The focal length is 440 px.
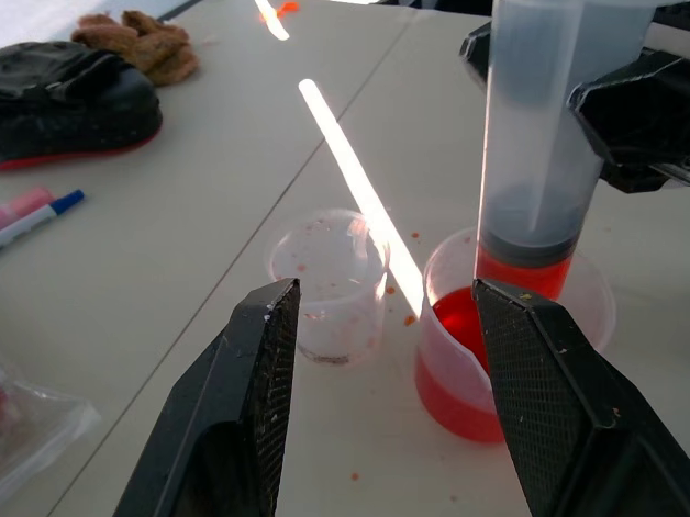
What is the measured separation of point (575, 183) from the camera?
127mm

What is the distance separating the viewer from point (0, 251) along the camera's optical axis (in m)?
0.395

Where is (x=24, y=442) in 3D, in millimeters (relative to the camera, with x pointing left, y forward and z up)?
(196, 262, -113)

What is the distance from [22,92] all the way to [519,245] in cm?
50.2

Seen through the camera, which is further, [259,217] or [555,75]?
[259,217]

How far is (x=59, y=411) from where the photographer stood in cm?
27.9

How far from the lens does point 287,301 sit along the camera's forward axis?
0.087m

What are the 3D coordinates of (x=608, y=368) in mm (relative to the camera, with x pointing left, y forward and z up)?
(-39, 64, -17)

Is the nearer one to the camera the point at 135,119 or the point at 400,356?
the point at 400,356

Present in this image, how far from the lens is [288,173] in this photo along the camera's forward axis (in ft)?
1.477

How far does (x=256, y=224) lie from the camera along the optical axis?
1.323ft

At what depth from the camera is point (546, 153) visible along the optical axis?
0.120 metres

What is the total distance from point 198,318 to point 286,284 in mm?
271

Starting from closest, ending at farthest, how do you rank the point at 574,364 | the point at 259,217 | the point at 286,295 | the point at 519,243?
the point at 574,364
the point at 286,295
the point at 519,243
the point at 259,217

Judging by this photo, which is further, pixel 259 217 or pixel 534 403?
pixel 259 217

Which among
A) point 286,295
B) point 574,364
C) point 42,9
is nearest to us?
point 574,364

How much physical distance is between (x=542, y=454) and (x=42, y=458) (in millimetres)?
311

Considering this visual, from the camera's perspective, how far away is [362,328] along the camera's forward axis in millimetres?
276

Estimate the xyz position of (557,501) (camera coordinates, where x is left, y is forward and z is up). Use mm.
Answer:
(-32, 64, -37)

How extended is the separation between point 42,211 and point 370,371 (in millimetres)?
349

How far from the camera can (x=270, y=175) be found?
450 mm

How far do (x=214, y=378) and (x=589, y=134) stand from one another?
99mm

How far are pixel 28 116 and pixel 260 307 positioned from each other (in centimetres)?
49.5
